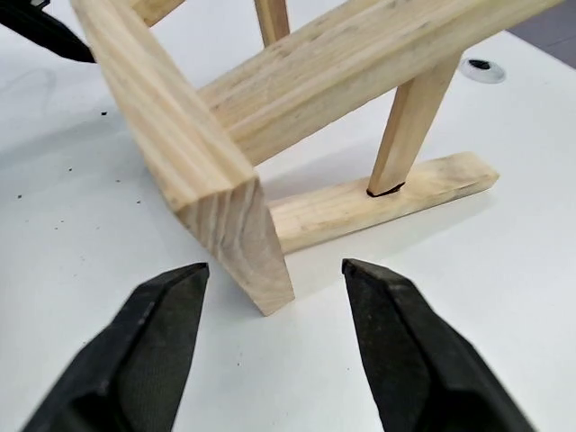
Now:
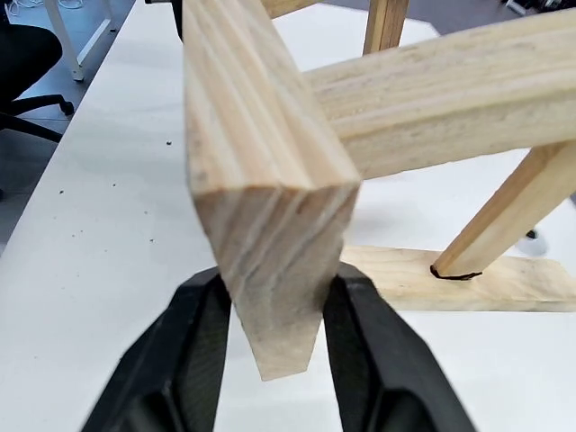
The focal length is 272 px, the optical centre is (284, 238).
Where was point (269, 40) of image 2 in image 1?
moved
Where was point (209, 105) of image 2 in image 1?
moved
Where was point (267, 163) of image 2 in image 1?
moved
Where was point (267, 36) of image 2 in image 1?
moved
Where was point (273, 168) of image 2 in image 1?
moved
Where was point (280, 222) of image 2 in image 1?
moved
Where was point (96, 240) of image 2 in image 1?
[81, 223]
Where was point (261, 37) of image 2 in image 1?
moved
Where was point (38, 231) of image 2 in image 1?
[16, 239]
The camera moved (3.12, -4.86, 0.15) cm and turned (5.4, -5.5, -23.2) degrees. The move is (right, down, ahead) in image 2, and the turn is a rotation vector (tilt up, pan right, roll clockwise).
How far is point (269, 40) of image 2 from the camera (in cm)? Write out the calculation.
Match in image 1: it moved, so can't triangulate
Estimated depth ~ 7.4 cm
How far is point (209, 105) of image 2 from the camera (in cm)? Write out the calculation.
Match in image 1: it moved, so can't triangulate
Estimated depth ~ 6.2 cm
